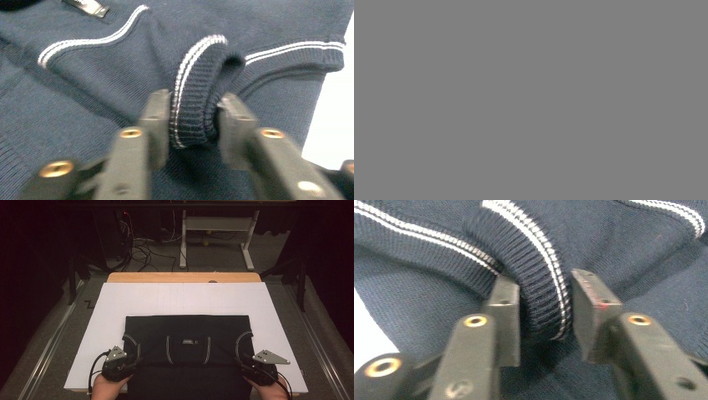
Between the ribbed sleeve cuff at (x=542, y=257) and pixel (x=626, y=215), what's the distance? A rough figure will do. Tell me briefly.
Roughly 9 cm.

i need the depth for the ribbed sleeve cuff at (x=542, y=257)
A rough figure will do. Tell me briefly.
10 cm, roughly.

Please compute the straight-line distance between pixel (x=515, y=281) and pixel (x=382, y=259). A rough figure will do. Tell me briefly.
Looks like 7 cm.

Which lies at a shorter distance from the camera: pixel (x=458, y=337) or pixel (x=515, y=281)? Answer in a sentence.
That would be pixel (x=458, y=337).

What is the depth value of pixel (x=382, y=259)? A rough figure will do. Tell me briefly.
Roughly 11 cm.

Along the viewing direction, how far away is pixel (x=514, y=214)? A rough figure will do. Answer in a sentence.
I'd estimate 10 cm.

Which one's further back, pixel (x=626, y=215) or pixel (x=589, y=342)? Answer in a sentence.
Pixel (x=626, y=215) is further.

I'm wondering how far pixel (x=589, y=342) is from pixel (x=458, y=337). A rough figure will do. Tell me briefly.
Straight line: 5 cm.

